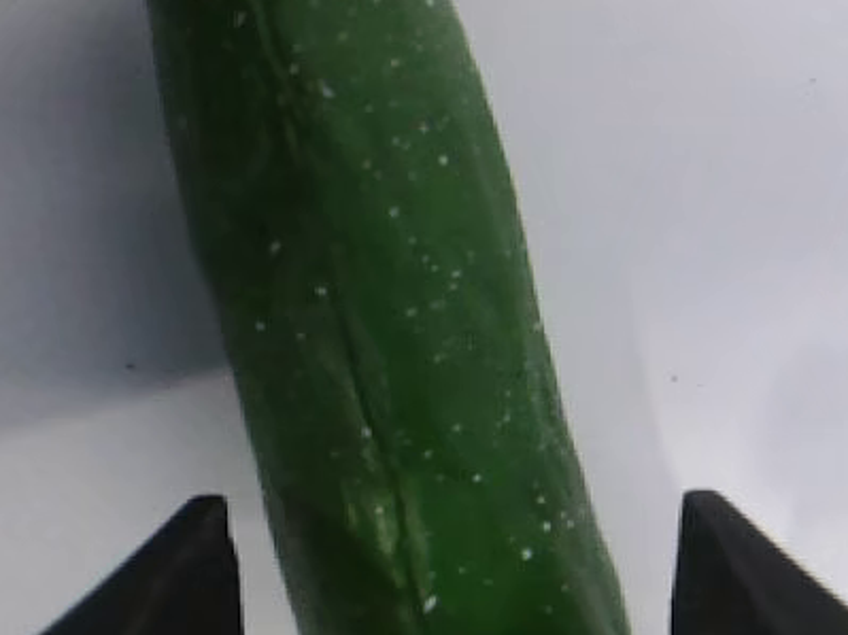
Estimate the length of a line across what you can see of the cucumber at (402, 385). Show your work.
Physical size ≈ 3.8 cm
Edge pixels: (247, 427), (549, 347)
Size in the image = √((549 − 247)² + (427 − 347)²) = 312 px
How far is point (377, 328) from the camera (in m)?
0.115
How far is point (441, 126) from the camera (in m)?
0.123
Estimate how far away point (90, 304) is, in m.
0.158
